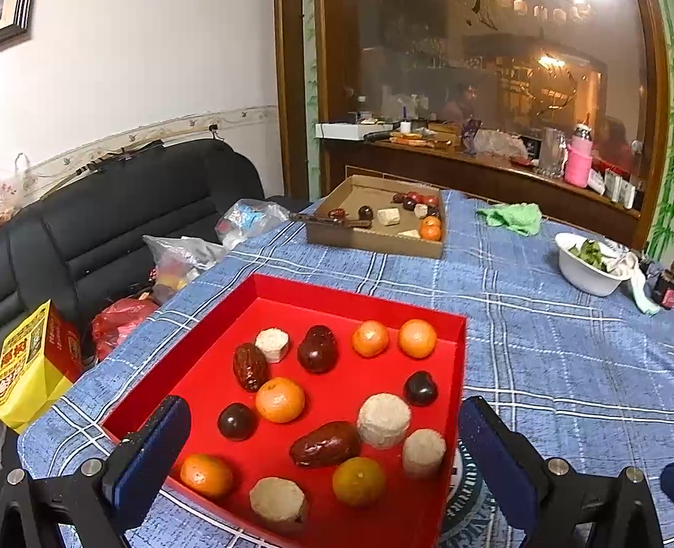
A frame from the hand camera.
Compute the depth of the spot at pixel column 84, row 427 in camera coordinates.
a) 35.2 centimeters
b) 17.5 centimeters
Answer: b)
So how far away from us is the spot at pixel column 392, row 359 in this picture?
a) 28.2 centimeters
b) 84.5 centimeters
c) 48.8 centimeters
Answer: a)
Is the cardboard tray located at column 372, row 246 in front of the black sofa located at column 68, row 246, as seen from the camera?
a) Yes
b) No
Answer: a)
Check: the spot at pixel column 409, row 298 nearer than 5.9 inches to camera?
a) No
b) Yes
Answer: a)
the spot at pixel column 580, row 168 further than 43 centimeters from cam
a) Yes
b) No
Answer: a)
